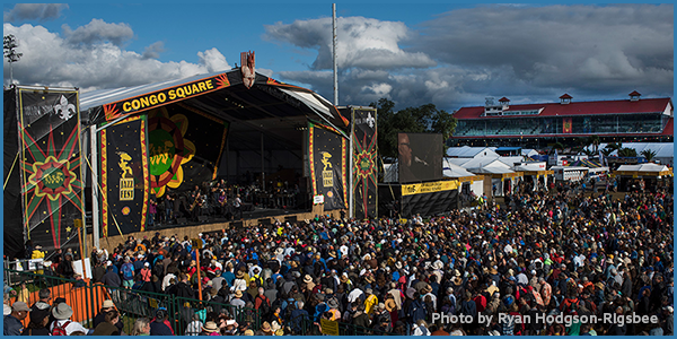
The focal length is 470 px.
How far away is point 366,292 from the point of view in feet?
24.7

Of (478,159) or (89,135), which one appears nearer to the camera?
(89,135)

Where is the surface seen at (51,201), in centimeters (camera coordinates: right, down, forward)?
(-780, 87, 1285)

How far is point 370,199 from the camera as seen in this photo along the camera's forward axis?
21109mm

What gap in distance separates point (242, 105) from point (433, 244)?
11.6m

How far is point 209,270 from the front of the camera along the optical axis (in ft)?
30.0

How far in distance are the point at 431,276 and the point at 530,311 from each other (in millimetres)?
1909

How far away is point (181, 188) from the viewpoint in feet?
69.1

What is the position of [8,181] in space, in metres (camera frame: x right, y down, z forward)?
(-8.48, 0.30, 12.16)

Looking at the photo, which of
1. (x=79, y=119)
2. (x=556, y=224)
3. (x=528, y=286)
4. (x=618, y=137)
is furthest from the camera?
(x=618, y=137)

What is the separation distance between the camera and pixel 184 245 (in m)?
12.1

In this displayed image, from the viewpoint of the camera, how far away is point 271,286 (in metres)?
7.85

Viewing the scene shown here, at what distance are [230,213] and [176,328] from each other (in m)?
10.5

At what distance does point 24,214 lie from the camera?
12.3 metres

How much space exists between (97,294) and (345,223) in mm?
9248

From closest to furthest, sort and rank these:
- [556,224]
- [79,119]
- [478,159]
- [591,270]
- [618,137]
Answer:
[591,270], [79,119], [556,224], [478,159], [618,137]

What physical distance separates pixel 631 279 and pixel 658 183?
25523mm

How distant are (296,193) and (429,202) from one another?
261 inches

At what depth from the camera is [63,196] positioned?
516 inches

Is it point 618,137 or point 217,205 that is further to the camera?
point 618,137

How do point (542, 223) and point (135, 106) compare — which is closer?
point (135, 106)

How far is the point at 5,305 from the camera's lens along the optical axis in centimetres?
617

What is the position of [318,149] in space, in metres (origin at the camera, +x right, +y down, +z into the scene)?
(-0.81, -0.81, 19.42)
